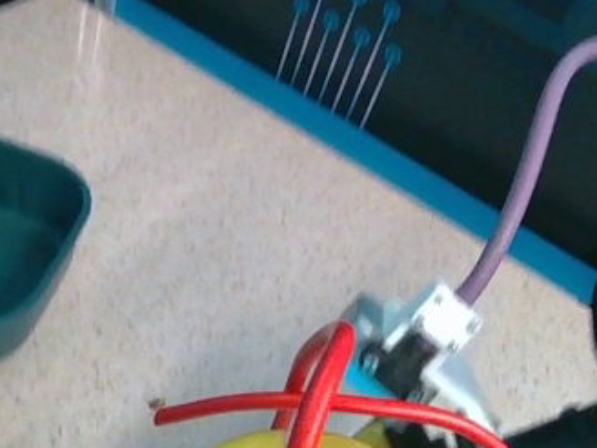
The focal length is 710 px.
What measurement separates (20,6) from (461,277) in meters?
0.534

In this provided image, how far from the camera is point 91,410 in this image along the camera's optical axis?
460mm

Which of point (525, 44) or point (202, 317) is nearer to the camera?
point (202, 317)

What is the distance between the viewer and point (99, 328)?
1.651ft

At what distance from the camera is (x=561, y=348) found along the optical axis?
2.012ft

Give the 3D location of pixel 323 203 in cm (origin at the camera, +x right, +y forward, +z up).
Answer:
(2.2, 66.0, 2.0)

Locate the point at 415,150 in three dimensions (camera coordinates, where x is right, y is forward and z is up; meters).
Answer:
(0.123, 0.747, 0.078)

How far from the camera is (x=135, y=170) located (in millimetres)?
621

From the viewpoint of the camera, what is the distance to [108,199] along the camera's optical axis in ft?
1.931

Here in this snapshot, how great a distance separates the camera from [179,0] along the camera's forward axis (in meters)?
0.802

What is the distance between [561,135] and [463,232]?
12.7 centimetres

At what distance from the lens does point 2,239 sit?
1.732ft

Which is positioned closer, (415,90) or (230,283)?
(230,283)

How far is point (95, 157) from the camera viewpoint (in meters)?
0.618

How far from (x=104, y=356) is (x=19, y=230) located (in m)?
0.127

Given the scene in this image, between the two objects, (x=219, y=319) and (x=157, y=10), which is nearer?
(x=219, y=319)

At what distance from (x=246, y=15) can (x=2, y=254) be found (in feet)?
1.267

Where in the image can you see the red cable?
(226, 405)
